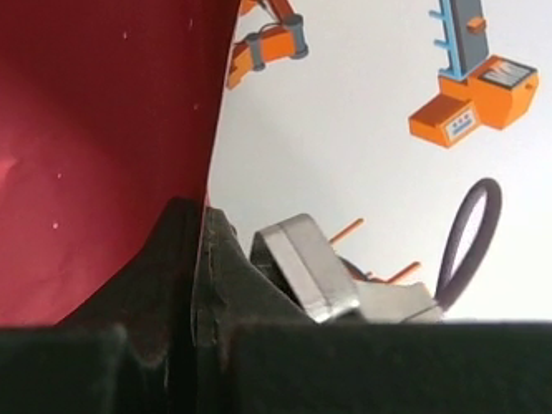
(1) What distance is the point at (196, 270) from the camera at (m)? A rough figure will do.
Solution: ~0.10 m.
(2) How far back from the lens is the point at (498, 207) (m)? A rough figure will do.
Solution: ~0.80 m.
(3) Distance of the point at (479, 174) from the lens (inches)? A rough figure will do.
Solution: ~31 in.
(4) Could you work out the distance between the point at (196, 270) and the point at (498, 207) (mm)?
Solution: ~745 mm.
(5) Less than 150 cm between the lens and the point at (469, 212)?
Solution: Yes.
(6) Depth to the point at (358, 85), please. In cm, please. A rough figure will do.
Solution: ~79 cm.
